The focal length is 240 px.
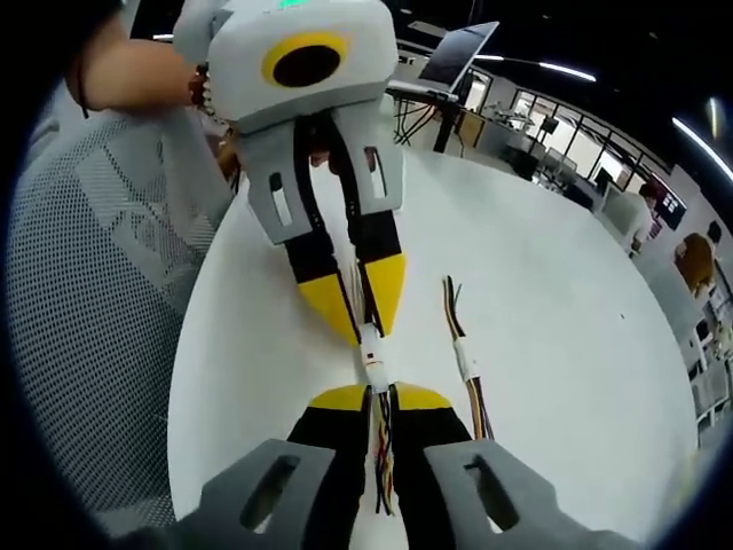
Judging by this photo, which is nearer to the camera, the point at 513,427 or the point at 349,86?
the point at 349,86

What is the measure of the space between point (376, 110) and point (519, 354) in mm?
210

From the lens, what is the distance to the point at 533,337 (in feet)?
0.63

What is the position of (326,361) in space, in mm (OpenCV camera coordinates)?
(-31, 53, 148)

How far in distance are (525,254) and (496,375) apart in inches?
7.99

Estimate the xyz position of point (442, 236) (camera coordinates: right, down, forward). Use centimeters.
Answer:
(7.7, -4.9, 26.8)

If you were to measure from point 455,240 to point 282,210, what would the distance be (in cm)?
21.1

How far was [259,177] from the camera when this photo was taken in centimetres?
10.4

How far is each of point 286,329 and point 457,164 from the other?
523 millimetres

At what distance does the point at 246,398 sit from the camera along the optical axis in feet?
0.39

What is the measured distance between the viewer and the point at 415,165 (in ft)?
1.38

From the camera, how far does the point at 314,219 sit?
0.385 ft

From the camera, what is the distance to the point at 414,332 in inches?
6.90

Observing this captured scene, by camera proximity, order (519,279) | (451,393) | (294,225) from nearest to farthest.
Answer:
(294,225) → (451,393) → (519,279)

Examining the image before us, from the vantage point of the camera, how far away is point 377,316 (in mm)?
135

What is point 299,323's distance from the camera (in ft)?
0.53

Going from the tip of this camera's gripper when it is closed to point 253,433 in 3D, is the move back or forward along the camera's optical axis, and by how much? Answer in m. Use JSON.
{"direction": "back", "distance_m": 0.022}

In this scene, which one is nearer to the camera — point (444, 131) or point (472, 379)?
point (472, 379)

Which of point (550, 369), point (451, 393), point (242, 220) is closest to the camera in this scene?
point (451, 393)

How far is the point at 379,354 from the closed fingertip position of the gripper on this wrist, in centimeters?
1.8

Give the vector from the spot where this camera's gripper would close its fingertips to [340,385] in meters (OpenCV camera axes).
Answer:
(-0.033, 0.010, 0.011)

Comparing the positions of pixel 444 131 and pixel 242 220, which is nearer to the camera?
pixel 242 220

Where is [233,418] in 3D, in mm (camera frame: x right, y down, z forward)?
(-84, 83, 107)

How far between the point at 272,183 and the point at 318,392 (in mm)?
121

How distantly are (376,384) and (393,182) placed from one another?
0.11m

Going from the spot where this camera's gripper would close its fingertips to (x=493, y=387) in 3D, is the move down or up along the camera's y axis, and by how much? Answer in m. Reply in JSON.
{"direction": "down", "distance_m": 0.026}

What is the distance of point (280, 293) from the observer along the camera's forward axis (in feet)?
0.57
